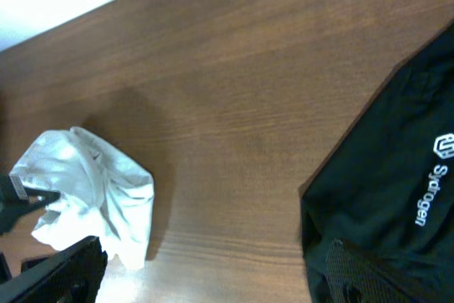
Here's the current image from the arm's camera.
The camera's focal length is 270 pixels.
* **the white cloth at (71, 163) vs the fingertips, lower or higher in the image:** higher
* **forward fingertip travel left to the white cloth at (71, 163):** 27.0 centimeters
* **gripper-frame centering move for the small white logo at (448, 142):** right: 22.5 centimeters, down: 3.1 centimeters
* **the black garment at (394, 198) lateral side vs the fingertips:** right
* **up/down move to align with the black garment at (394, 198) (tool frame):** down: 9.3 centimeters
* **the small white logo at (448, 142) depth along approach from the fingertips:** 17.2 centimeters
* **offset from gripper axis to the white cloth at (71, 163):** left: 20.7 centimeters, down: 10.6 centimeters
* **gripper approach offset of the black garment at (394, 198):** 16.9 centimeters
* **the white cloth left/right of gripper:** left
